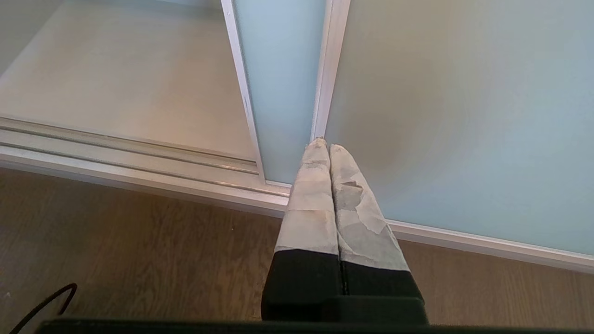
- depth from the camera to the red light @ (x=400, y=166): Red light not visible
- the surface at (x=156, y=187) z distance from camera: 28 inches
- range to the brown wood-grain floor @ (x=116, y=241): 27 inches
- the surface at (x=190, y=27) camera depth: 34 inches
